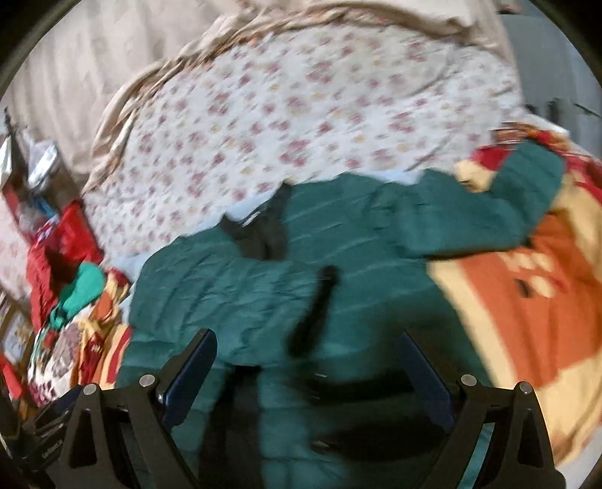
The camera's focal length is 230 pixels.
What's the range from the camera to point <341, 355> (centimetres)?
~18.7 cm

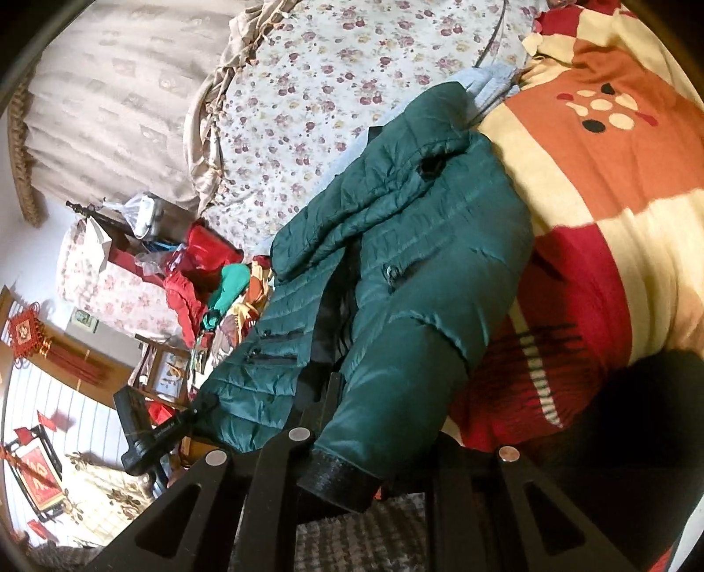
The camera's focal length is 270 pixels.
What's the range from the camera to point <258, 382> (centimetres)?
~33.4 cm

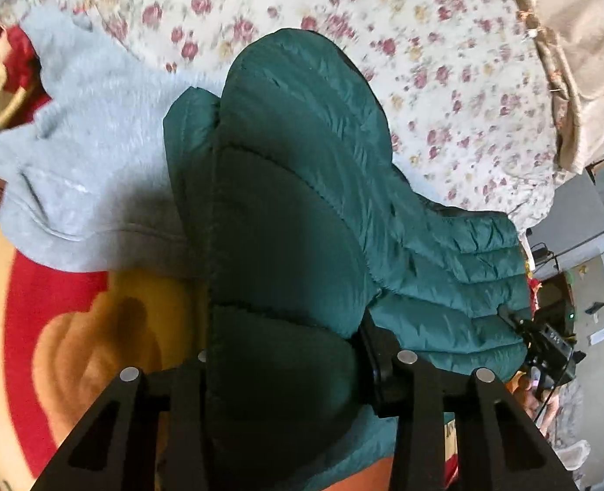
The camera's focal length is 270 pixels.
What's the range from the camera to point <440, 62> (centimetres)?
~29.9 cm

